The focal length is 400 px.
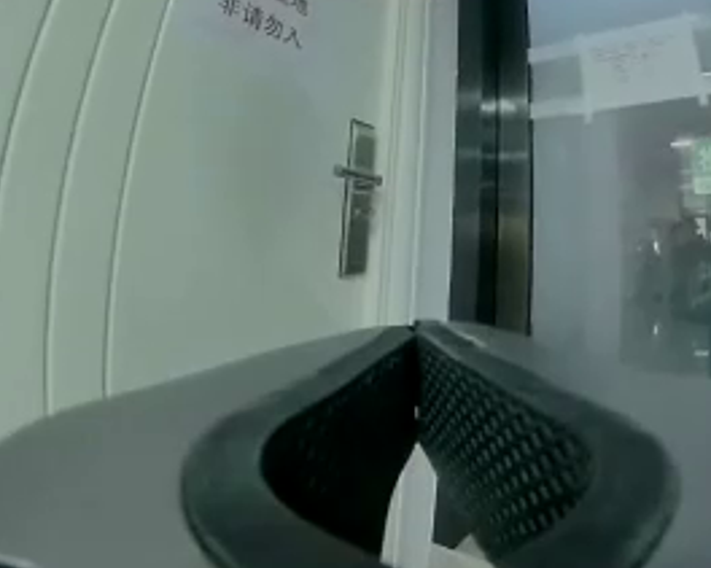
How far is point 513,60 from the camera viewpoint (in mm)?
1042

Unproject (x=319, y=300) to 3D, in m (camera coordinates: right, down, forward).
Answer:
(-0.071, 0.032, 0.828)

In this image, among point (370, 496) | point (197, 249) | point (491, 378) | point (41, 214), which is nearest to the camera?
point (491, 378)

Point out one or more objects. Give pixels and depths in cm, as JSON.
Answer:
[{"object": "small lock plate", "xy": [356, 200], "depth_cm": 85.2}]

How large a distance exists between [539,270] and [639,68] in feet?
2.051

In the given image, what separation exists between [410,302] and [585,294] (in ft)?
1.549

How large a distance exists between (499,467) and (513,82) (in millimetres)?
1233

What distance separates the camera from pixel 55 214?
476 millimetres

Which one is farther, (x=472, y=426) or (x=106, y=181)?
(x=106, y=181)

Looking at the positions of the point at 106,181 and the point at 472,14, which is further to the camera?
the point at 472,14

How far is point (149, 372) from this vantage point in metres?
0.611

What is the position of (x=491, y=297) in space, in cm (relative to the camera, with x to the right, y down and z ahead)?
(38.1, 5.1, 115.5)

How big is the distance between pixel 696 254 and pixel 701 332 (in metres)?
0.189

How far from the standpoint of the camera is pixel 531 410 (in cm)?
7.8

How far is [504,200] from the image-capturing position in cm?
111.7

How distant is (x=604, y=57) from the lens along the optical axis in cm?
87.0

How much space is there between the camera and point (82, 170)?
0.487 metres

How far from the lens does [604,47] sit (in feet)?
2.830
